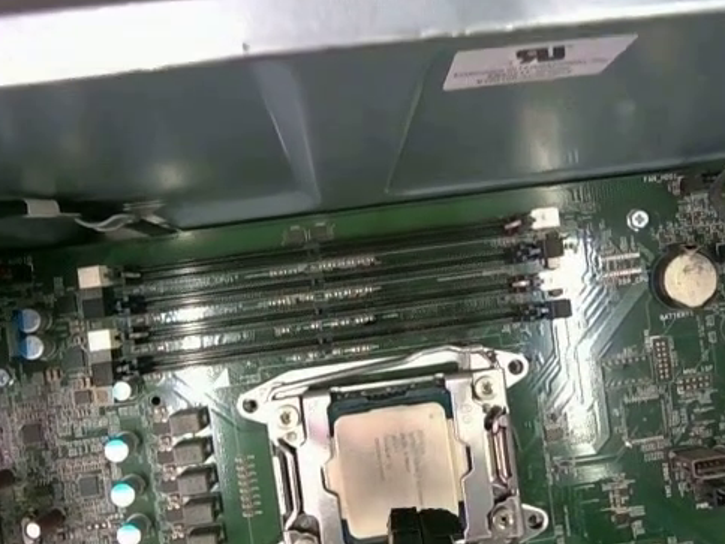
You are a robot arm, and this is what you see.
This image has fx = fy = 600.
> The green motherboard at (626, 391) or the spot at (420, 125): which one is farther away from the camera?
the green motherboard at (626, 391)
